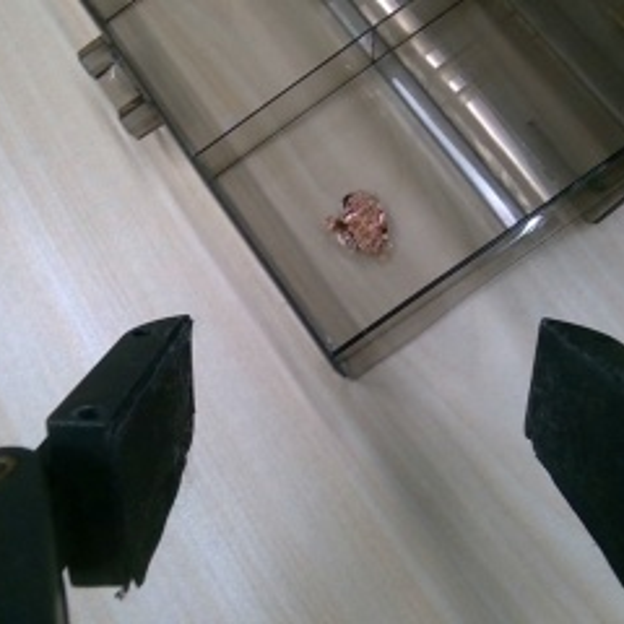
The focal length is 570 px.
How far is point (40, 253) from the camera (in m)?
0.19
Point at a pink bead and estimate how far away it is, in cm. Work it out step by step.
Pixel: (360, 219)
Edges: (341, 209), (388, 241)
Size in the image = √((388 − 341)² + (241 − 209)²) = 57 px
True size ≈ 1.8 cm
Distance = focal length × true size ÷ size in the image = 570 × 1.8 ÷ 57 = 18.0 cm
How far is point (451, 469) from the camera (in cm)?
16.6
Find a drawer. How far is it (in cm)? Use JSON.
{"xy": [432, 170], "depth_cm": 17.9}
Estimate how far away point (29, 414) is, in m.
0.18
